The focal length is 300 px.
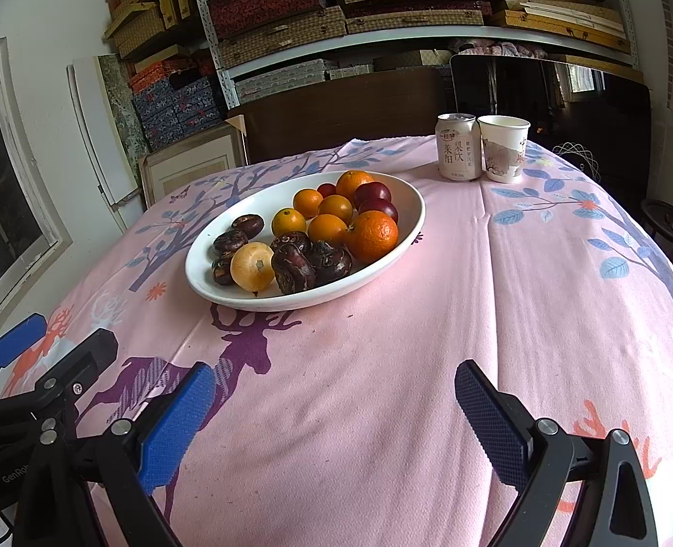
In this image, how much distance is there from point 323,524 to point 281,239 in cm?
23.9

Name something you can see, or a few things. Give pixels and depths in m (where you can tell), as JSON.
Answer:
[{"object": "paper cup", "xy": [503, 148], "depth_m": 0.317}, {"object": "white oval bowl", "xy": [403, 250]}, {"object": "drink can", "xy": [457, 147], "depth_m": 0.350}]

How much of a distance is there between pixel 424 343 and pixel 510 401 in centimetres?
12.2

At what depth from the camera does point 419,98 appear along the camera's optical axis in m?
0.954

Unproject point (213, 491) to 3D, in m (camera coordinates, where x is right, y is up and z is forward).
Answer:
(-0.074, -0.130, 0.134)

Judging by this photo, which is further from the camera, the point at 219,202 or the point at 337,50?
the point at 337,50

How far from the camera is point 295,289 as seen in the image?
0.736 feet

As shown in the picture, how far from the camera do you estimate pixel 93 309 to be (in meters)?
0.321

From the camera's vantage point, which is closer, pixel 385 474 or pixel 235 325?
pixel 385 474

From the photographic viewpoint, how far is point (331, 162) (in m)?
0.514

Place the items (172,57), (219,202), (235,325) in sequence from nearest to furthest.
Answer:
(235,325), (219,202), (172,57)

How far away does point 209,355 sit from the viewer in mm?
226

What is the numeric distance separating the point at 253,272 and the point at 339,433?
0.492ft

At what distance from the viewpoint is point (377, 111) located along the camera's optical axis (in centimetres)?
101.5

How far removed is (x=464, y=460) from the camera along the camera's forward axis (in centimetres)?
12.3

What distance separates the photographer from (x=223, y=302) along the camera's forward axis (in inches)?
8.65

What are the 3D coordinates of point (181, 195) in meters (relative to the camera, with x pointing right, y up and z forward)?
(-0.365, 0.185, 0.625)

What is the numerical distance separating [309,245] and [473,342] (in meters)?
0.172
